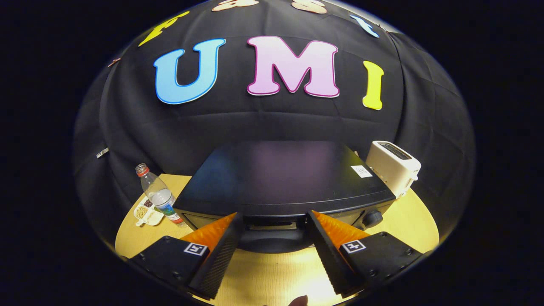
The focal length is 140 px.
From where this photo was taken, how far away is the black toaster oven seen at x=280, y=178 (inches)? ~7.6 inches
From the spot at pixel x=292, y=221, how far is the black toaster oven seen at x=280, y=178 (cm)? ~7.3 centimetres
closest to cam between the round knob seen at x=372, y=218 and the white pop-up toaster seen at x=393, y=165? The round knob
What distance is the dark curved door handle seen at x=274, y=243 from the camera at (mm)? ~130 millimetres
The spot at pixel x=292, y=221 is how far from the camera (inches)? ~5.5 inches
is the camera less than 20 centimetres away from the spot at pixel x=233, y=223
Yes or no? Yes
